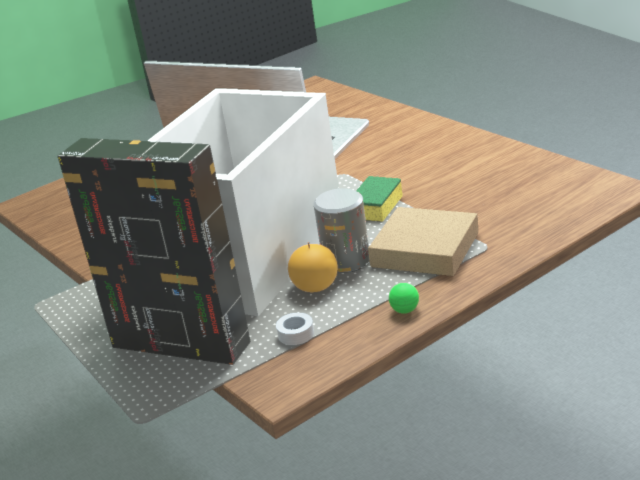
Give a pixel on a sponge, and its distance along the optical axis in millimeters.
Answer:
(380, 196), 1663 millimeters

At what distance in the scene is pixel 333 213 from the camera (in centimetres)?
148.2

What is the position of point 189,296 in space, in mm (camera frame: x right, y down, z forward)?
(-171, 74, 1334)

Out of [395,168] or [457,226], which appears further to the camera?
[395,168]

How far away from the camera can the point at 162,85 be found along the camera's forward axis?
1.90 meters

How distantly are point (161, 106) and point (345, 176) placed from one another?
15.26 inches

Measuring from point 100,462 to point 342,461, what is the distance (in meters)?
0.56

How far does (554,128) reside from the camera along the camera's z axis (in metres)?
3.53

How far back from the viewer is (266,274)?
1473 mm

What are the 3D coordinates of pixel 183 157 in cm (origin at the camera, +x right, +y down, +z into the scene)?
(-16.6, -10.0, 123.7)

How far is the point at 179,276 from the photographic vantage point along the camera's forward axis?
1.32 m

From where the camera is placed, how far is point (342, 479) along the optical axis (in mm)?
2156

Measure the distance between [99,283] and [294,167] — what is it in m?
0.34

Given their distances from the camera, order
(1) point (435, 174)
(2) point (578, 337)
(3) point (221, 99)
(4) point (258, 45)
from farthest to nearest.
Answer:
(4) point (258, 45) > (2) point (578, 337) > (1) point (435, 174) > (3) point (221, 99)

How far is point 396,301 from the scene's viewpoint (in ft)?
4.60

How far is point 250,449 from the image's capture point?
2280 mm

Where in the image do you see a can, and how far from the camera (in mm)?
(343, 227), 1493 mm

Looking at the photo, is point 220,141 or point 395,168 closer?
point 220,141

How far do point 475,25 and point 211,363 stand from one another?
3523 mm
